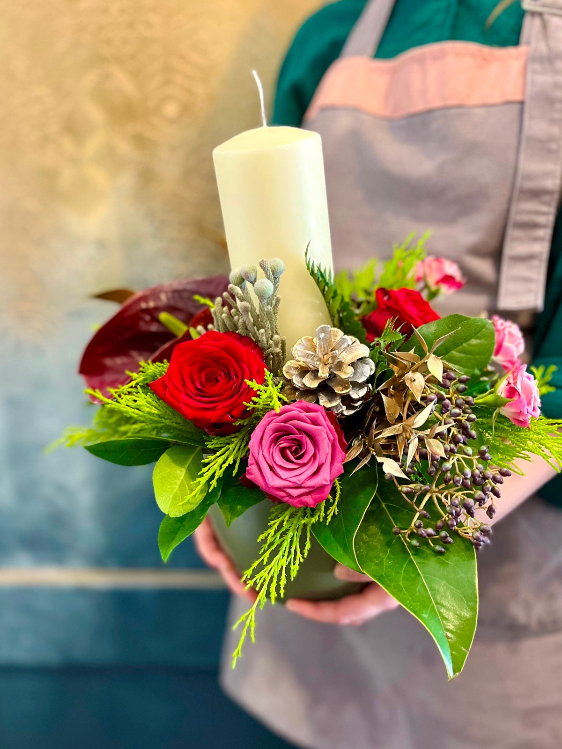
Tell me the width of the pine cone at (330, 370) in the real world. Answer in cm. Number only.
5.1
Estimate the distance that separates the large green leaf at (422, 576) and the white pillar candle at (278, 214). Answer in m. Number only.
0.219
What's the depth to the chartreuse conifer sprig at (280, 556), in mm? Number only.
425
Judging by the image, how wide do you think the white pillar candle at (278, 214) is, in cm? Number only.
5.9
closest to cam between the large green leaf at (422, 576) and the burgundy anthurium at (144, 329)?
large green leaf
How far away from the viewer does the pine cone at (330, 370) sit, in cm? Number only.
42.8
